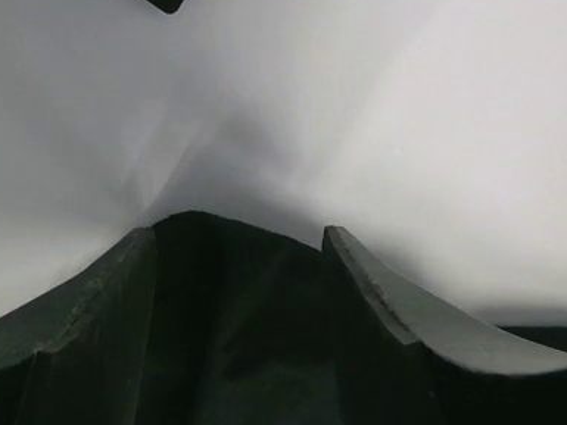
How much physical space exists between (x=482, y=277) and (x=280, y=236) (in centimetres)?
8.8

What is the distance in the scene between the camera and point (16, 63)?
0.120 metres

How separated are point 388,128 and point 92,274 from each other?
0.311 feet

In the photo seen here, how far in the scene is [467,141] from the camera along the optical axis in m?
0.181

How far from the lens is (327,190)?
0.556 feet

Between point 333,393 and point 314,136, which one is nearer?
point 314,136

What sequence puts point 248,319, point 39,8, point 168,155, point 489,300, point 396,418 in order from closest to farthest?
point 396,418, point 39,8, point 168,155, point 248,319, point 489,300

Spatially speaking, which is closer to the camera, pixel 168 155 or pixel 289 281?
pixel 168 155

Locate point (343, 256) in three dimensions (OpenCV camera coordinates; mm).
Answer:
(12, 9, 123)

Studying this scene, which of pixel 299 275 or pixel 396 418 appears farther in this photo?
pixel 299 275

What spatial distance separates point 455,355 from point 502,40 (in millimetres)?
124

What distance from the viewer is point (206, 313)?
6.61 inches

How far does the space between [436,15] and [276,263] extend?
8.2 cm

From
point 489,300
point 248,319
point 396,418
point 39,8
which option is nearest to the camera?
point 396,418

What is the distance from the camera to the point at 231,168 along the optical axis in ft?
0.503

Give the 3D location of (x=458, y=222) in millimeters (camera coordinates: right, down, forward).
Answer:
(58, 3, 198)

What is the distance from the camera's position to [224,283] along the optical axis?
166 mm

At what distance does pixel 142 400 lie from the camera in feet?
0.568

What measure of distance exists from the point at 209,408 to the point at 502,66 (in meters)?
0.136

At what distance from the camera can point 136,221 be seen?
0.493 ft

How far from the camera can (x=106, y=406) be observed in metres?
0.100

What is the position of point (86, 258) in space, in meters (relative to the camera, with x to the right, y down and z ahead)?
(-0.052, 0.012, 0.150)

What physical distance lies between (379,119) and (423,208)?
38mm
